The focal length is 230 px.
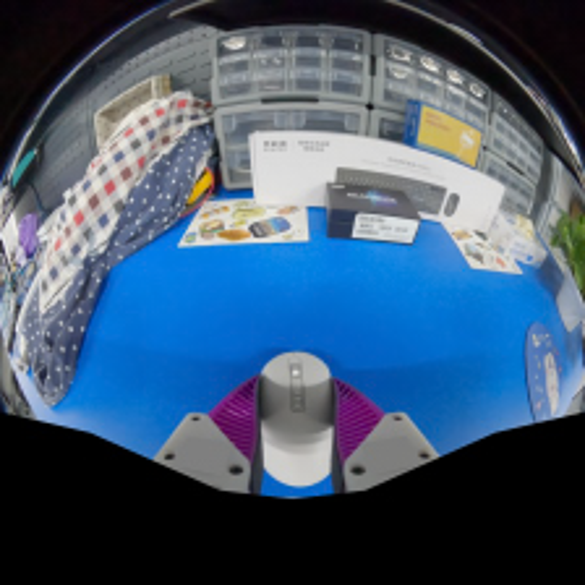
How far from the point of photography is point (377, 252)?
0.32 meters

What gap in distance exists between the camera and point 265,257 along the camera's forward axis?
1.008 feet

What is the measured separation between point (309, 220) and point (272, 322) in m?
0.20

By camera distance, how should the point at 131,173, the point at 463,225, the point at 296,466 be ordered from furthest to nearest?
the point at 463,225
the point at 131,173
the point at 296,466

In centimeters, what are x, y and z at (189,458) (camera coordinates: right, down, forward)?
(-3.8, 6.2, 6.0)

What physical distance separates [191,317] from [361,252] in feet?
0.79

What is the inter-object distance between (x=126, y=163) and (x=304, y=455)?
1.450ft

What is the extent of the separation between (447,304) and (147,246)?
0.48 metres

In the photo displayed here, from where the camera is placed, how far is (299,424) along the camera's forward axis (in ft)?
0.39

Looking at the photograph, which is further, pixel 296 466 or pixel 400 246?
pixel 400 246

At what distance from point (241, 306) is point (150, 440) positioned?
0.18 m

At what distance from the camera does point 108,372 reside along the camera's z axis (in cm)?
19.0

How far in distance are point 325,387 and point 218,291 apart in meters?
0.19

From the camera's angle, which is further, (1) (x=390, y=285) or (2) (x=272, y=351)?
(1) (x=390, y=285)

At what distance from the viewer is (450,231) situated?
1.194ft

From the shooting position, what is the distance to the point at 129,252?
1.034ft

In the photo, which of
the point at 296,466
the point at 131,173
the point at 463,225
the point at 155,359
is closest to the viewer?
the point at 296,466

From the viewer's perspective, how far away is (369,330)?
23.4 cm

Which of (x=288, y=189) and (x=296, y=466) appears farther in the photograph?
(x=288, y=189)

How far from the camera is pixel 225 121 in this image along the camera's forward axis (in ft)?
1.05

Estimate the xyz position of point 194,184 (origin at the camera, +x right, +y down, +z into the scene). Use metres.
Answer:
(-0.183, -0.200, 0.363)

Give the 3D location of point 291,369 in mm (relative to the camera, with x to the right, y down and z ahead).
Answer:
(-1, 47, 134)

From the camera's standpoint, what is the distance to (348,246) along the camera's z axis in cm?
32.2
